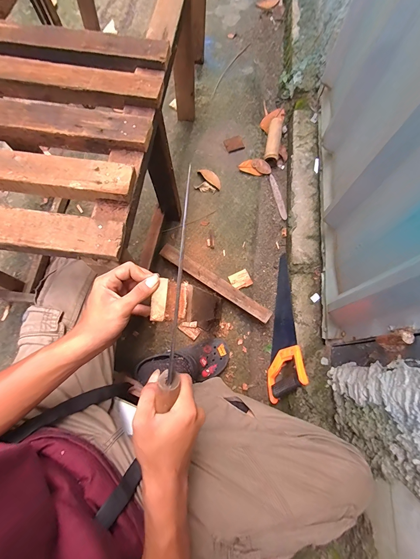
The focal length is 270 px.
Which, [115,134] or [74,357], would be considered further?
[115,134]

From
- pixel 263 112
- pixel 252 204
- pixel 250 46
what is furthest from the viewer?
pixel 250 46

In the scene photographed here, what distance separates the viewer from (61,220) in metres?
0.415

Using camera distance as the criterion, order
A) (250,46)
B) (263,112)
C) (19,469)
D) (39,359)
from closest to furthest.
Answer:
(19,469)
(39,359)
(263,112)
(250,46)

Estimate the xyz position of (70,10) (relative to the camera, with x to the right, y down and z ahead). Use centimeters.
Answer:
(-63.6, -122.3, 124.8)

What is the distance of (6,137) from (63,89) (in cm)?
13.7

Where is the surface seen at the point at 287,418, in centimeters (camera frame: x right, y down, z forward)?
(15.2, 27.2, 53.7)

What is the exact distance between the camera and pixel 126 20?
4.011 ft

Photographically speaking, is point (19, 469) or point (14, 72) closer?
point (19, 469)

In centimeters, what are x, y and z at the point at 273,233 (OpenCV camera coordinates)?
(21.5, -15.7, 93.0)

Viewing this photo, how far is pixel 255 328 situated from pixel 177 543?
0.574 m

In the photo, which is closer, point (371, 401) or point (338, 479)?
point (338, 479)

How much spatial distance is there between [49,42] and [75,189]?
35.5 cm

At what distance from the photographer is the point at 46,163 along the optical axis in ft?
1.478

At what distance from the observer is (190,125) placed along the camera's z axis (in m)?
1.044

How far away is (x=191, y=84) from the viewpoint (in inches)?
37.13

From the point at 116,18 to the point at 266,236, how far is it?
4.035 feet

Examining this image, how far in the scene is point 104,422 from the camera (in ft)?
1.469

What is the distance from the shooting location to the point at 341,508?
0.412 m

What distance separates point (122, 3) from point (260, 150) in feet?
3.379

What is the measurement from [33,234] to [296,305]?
0.652m

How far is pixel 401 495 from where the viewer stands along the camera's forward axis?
17.28 inches

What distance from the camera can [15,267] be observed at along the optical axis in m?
0.848
